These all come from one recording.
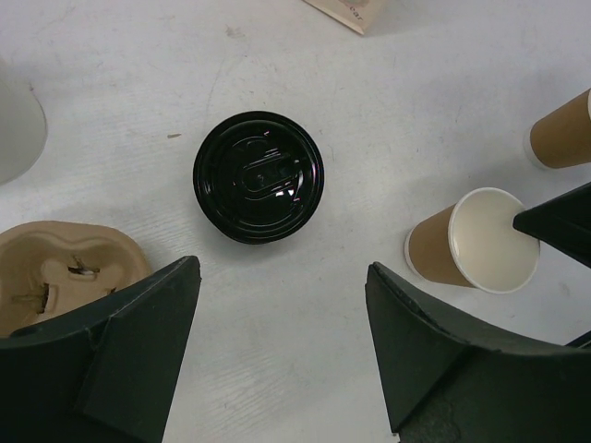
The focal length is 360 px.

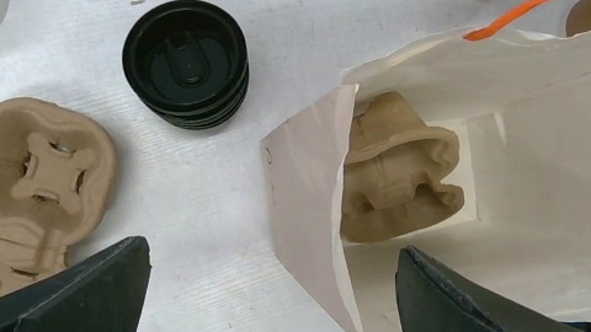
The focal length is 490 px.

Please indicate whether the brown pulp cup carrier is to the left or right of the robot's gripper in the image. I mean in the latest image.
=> left
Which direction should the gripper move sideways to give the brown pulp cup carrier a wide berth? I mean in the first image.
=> right
